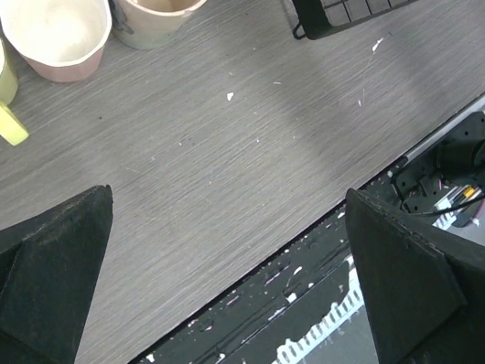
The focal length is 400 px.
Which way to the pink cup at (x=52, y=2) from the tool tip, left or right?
That's left.
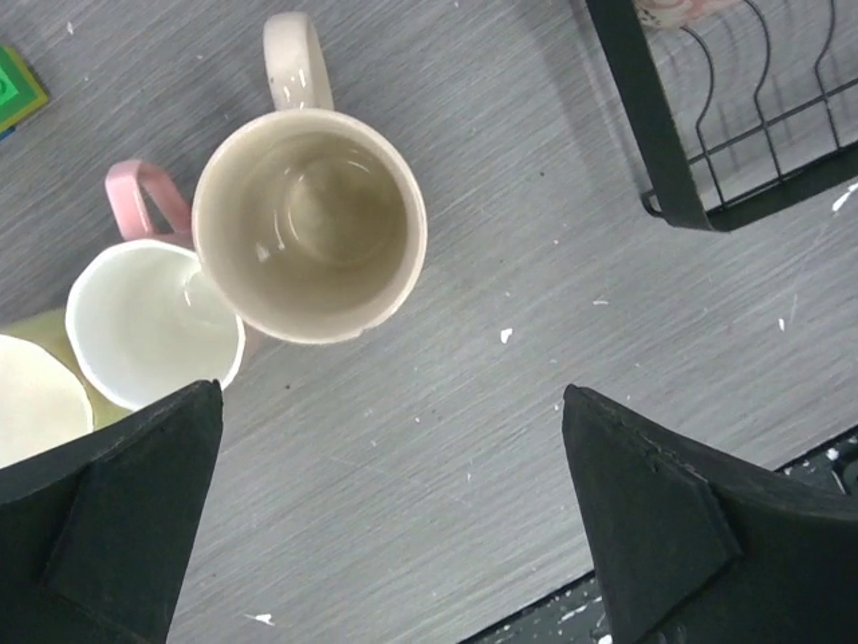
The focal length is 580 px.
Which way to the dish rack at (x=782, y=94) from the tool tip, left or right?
That's right.
